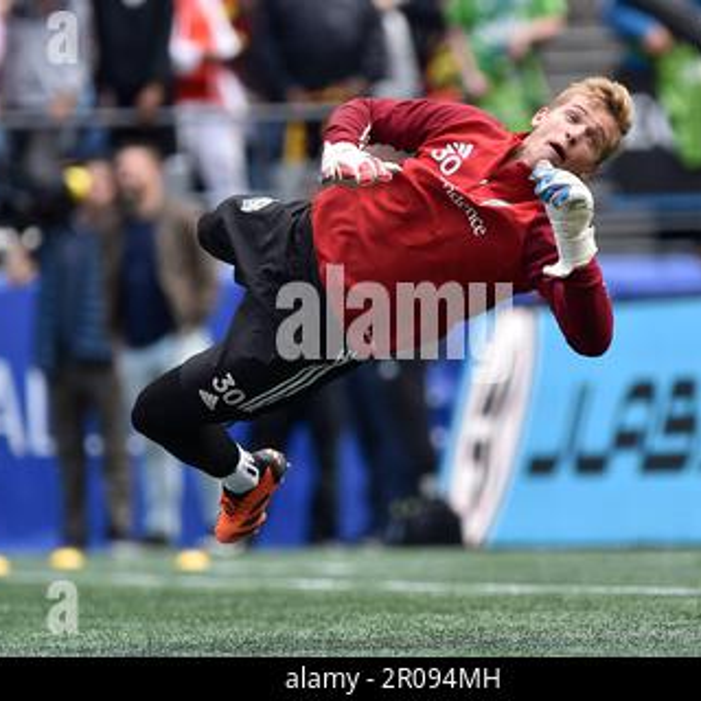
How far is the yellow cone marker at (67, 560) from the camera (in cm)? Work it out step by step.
Edges: (48, 559), (85, 559)
Physical size across the view ~ 19.9 cm
Apparent size = 85 - 48 = 37 px
Focal length ~ 2490 px
Distance = focal length * physical size / apparent size = 2490 * 19.9 / 37 = 1339.2 cm
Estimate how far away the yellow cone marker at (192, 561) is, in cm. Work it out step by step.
Edges: (175, 560), (211, 560)
Physical size across the view ~ 18.9 cm
Apparent size = 211 - 175 = 36 px
Distance = focal length * physical size / apparent size = 2490 * 18.9 / 36 = 1307.2 cm
